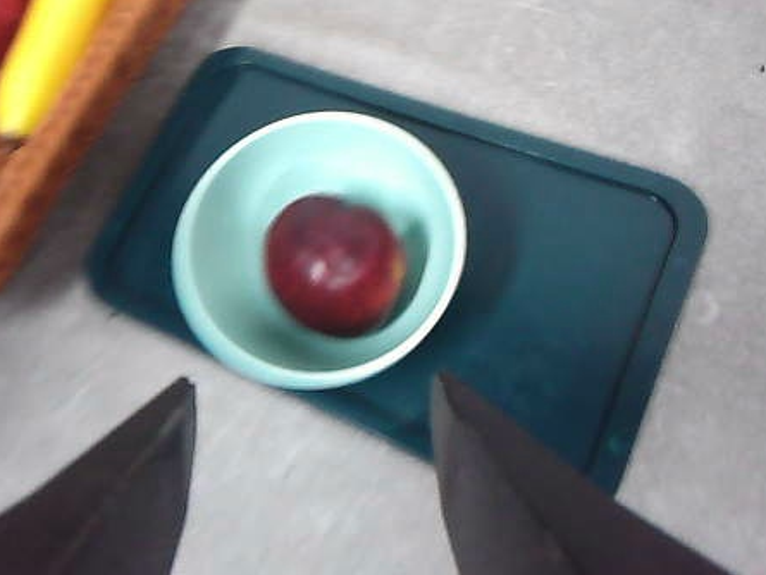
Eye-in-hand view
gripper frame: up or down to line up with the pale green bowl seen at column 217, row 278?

The gripper should go down.

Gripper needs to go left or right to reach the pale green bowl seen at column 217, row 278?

Confirmed: left.

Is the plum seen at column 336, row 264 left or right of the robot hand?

It's right for the plum seen at column 336, row 264.

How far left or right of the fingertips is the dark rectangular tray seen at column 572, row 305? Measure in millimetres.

115 millimetres to the right, approximately.

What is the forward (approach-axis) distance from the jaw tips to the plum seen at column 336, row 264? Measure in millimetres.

Approximately 181 millimetres.

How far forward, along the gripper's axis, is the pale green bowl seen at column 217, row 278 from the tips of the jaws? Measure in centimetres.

I'd say 21 centimetres.

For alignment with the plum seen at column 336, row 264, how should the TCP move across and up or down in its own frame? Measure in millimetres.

You'd move 10 millimetres to the right and 60 millimetres down.

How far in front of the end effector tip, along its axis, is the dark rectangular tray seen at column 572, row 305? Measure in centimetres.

Roughly 20 centimetres ahead of the tips.

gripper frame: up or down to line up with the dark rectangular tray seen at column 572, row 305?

Go down.

